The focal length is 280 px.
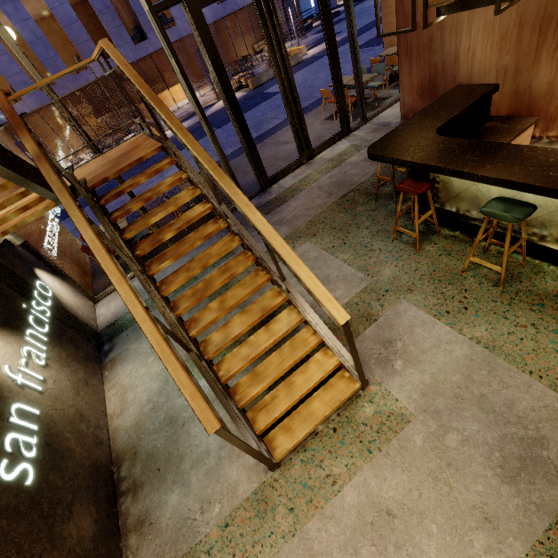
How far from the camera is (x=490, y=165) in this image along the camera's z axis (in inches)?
115

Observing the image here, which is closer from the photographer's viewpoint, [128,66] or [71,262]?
[128,66]

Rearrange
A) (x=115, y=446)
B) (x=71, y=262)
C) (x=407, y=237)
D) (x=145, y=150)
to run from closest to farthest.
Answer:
(x=115, y=446) < (x=145, y=150) < (x=407, y=237) < (x=71, y=262)

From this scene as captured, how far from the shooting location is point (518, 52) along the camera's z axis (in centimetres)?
437

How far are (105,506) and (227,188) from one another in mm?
3450

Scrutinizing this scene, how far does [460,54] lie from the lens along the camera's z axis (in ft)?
16.4

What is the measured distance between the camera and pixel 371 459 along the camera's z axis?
259cm

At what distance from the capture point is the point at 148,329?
2.12 metres

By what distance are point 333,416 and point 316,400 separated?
0.24 m

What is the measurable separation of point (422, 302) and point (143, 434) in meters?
3.83

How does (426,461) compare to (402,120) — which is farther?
(402,120)

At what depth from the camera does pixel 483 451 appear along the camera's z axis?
237 centimetres

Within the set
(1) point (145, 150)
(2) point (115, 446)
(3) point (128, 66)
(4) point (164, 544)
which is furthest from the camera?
(1) point (145, 150)

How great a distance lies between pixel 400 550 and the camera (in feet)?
7.07

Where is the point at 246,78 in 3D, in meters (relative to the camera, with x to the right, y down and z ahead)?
(-2.12, -13.14, 18.59)

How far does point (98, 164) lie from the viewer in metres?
4.38

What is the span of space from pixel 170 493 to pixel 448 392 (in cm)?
301

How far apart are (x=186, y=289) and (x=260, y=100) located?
1381cm

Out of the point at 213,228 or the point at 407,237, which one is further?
the point at 407,237

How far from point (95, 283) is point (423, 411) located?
703 cm

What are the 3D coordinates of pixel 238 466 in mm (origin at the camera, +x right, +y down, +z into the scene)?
(-417, 1929, 2939)

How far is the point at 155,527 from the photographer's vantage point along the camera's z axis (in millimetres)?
2819

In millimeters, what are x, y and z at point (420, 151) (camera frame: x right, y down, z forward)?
(1766, -1589, 3543)
